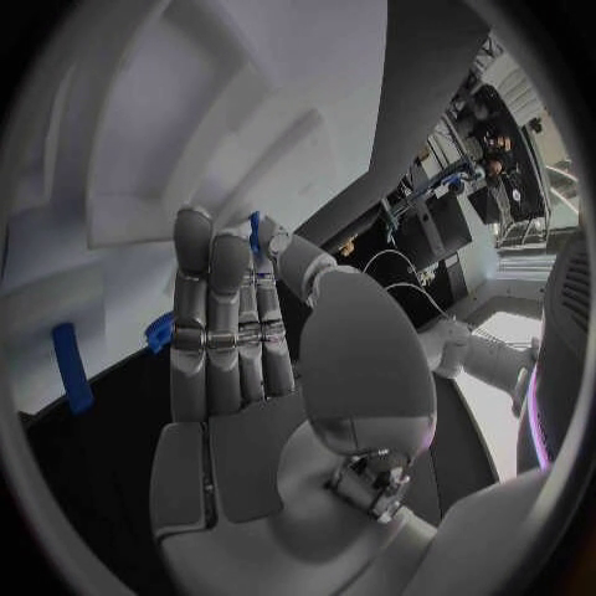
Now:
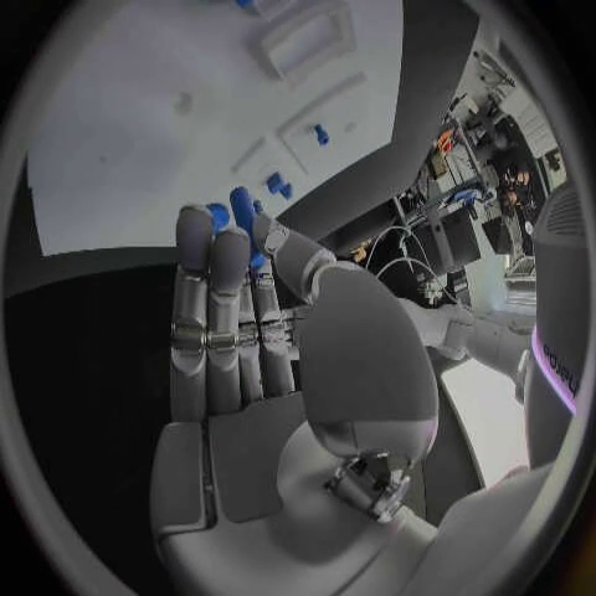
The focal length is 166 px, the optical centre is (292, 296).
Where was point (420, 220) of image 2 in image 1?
[406, 209]
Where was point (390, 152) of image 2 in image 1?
[371, 174]
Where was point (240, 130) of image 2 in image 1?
[153, 266]
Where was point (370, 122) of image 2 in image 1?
[342, 162]
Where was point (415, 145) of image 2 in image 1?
[401, 158]
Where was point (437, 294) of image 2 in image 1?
[430, 276]
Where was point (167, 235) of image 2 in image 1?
[130, 346]
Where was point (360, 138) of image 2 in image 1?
[330, 182]
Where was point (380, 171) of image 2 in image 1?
[360, 193]
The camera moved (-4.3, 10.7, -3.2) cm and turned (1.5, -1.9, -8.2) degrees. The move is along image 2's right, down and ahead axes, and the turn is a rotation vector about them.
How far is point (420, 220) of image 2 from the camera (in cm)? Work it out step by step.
Match in image 1: (406, 209)
Lens distortion: too large to triangulate
Depth ≈ 98.2 cm
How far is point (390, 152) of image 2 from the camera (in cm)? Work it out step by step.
Match in image 1: (371, 174)
Lens distortion: too large to triangulate
Depth ≈ 26.8 cm
